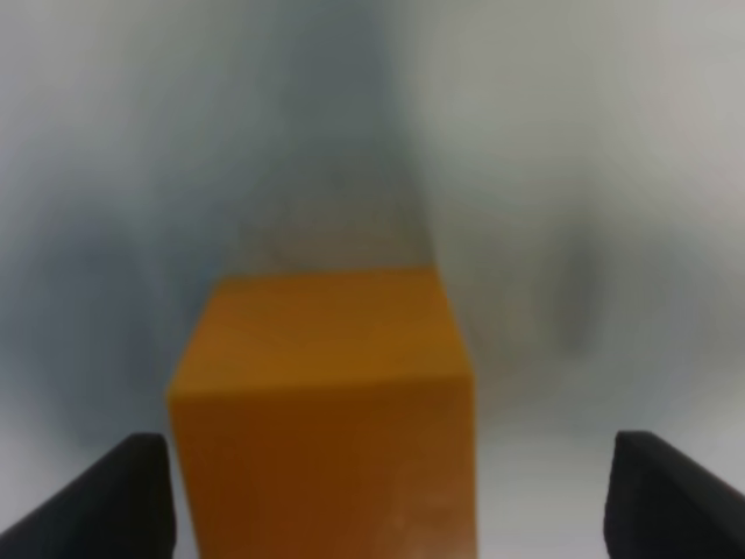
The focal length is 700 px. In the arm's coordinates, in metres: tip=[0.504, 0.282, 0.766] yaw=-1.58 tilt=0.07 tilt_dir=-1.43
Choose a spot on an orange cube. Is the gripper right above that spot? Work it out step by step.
Orange cube: pixel (327, 408)
Going straight down, the gripper lands at: (398, 456)
Error right in the image ≈ -0.012 m
Error up in the image ≈ 0.020 m
Image right, in the arm's axes = (cos(yaw), sin(yaw)) = (cos(-1.58), sin(-1.58)) = (-0.009, -1.000)
Image up, in the arm's axes = (-sin(yaw), cos(yaw)) = (1.000, -0.009)
Move = error right × image right + error up × image up = -0.012 × (-0.009, -1.000) + 0.020 × (1.000, -0.009) = (0.020, 0.012) m
Goal = tip + move = (0.504, 0.282) + (0.020, 0.012) = (0.524, 0.294) m
Length of the move = √(0.020² + 0.012²) = 0.023 m
Lined up (within 0.02 m)? 0.023 ≥ 0.02, so no
